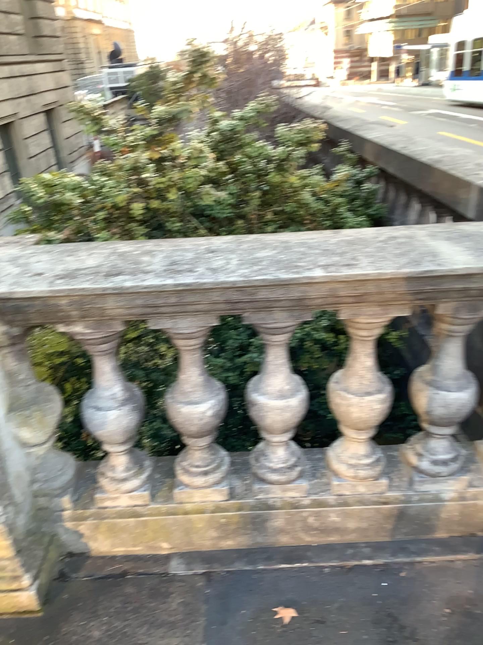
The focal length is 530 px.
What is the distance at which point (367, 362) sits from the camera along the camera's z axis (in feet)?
5.65

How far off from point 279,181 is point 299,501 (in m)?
1.71

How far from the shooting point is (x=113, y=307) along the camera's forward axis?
4.68ft

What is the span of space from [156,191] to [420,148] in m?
1.63

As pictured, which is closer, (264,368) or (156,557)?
(264,368)

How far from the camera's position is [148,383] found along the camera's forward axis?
2.60 metres

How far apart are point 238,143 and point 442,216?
121 centimetres

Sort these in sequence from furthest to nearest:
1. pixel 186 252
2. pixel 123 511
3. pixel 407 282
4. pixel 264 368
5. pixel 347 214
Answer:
pixel 347 214 > pixel 123 511 > pixel 264 368 > pixel 186 252 > pixel 407 282

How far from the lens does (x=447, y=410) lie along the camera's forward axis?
171 cm

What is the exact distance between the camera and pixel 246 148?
2820 millimetres

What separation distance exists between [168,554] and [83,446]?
1.96ft

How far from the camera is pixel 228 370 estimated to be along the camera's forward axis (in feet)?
8.57

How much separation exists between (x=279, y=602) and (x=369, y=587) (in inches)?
11.7

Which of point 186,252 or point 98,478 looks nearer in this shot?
point 186,252

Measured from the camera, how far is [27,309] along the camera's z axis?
1.44m

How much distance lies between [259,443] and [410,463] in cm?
52

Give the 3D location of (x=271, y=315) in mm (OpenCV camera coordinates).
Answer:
(89, -1, 1519)

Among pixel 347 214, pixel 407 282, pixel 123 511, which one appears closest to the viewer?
pixel 407 282

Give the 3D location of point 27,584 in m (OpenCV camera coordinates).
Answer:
(-0.67, 0.85, 1.68)

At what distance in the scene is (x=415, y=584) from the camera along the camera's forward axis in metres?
1.72

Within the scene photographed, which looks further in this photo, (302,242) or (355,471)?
(355,471)

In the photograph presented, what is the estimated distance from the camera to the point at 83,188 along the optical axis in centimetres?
220

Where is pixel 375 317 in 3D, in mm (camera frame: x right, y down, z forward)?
(382, 6, 1514)
